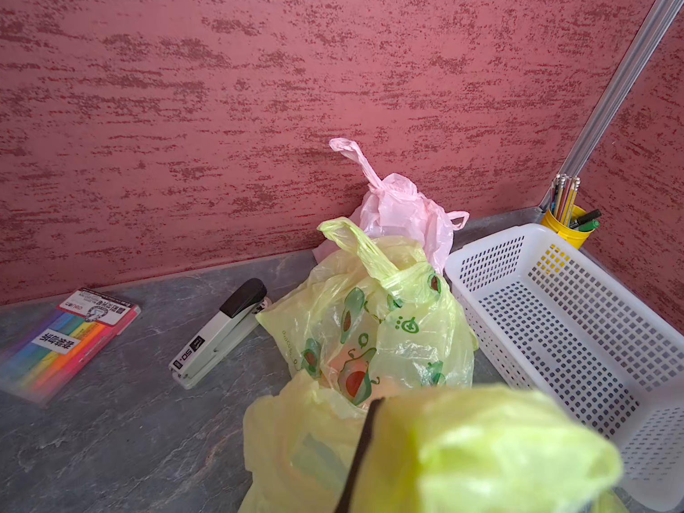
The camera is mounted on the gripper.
Operator: Judging by the image, how wide do you think the stapler at pixel (219, 333) is?
a: 0.02 meters b: 0.03 meters c: 0.05 meters
Robot: c
Operator: Give me the range from the camera to the stapler at pixel (219, 333).
a: 0.40 meters b: 0.12 meters c: 0.22 meters d: 0.74 meters
Robot: a
Operator: How far is the pink bag at pixel (402, 207) from where the picture was taken?
a: 1.41 meters b: 0.65 meters c: 0.96 meters d: 0.45 meters
Robot: d
Operator: How distant is the stapler at pixel (219, 333) from the marker pack at pixel (60, 337)?
a: 0.09 meters b: 0.20 meters
Robot: b
